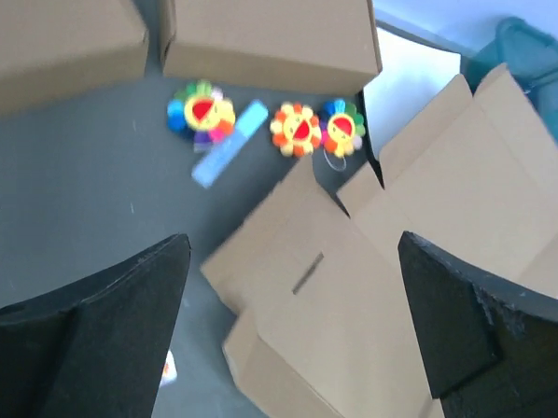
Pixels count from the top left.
Projected onto the approach axis, the distance from the fingertips to the flower toy at 295,128 comes to 26.0 centimeters.
Projected onto the approach axis, the distance from the fingertips to the blue marker at 209,168 comes to 18.6 centimeters.
In this image, the blue marker at 209,168 sits on the gripper's left.
